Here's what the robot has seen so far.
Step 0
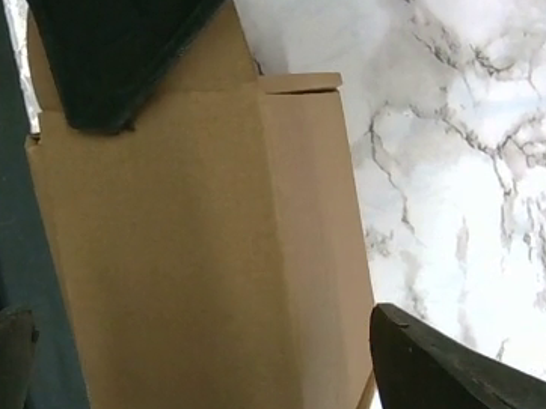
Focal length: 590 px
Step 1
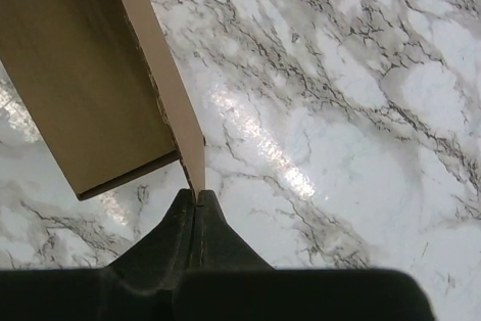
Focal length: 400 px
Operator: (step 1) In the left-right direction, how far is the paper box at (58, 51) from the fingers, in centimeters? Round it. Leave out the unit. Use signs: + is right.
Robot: -5
